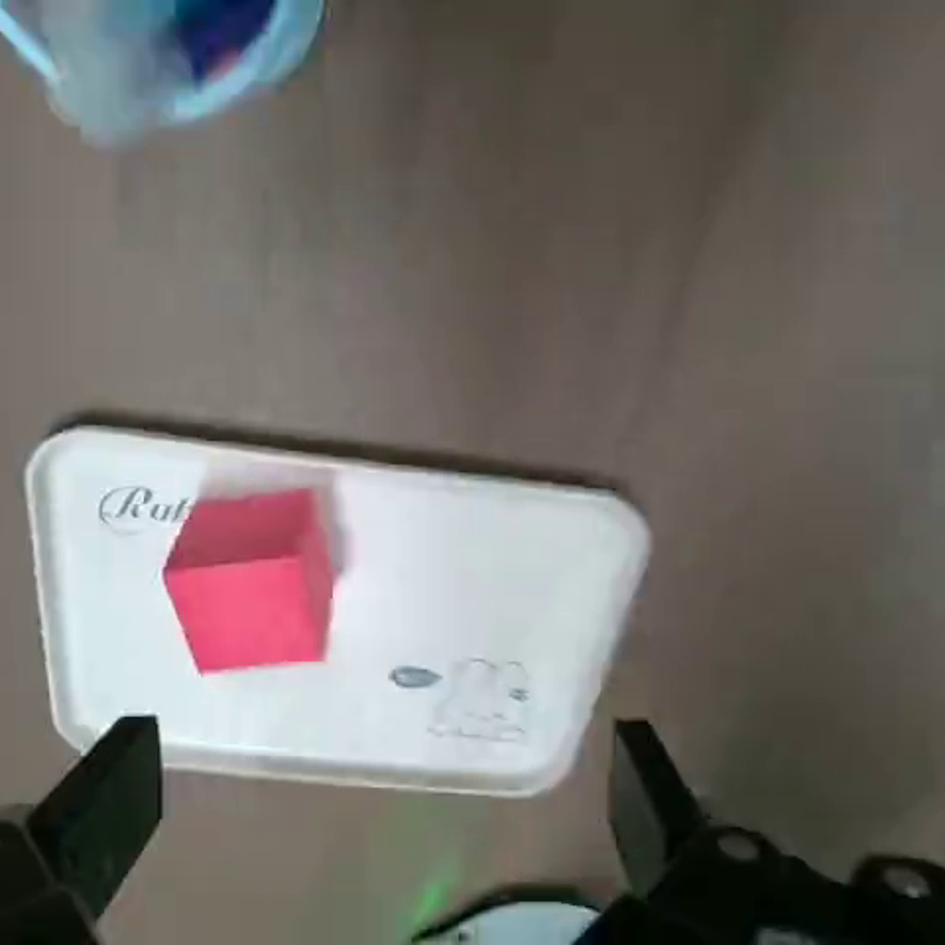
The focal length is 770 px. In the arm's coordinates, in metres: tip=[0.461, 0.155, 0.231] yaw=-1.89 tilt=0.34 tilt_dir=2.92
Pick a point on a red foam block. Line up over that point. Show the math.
Red foam block: pixel (249, 579)
Spot straight below the gripper: (404, 372)
Gap right in the image ~ -0.072 m
Gap up in the image ~ -0.078 m
Image right, in the arm's axes = (cos(yaw), sin(yaw)) = (cos(-1.89), sin(-1.89)) = (-0.314, -0.949)
Image up, in the arm's axes = (-sin(yaw), cos(yaw)) = (0.949, -0.314)
Move = gap right * image right + gap up * image up = -0.072 * (-0.314, -0.949) + (-0.078) * (0.949, -0.314) = (-0.051, 0.093) m
Goal = tip + move = (0.461, 0.155) + (-0.051, 0.093) = (0.410, 0.248) m
Length of the move = sqrt((-0.051)**2 + 0.093**2) = 0.106 m
Lined up before moving (within 0.02 m)? 0.106 >= 0.02, so no
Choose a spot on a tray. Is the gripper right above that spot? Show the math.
Tray: pixel (489, 591)
Spot straight below the gripper: (404, 372)
Gap right in the image ~ 0.043 m
Gap up in the image ~ -0.128 m
Image right, in the arm's axes = (cos(yaw), sin(yaw)) = (cos(-1.89), sin(-1.89)) = (-0.314, -0.949)
Image up, in the arm's axes = (-sin(yaw), cos(yaw)) = (0.949, -0.314)
Move = gap right * image right + gap up * image up = 0.043 * (-0.314, -0.949) + (-0.128) * (0.949, -0.314) = (-0.135, -0.001) m
Goal = tip + move = (0.461, 0.155) + (-0.135, -0.001) = (0.326, 0.154) m
Length of the move = sqrt((-0.135)**2 + (-0.001)**2) = 0.135 m
Lined up (within 0.02 m)? 0.135 >= 0.02, so no
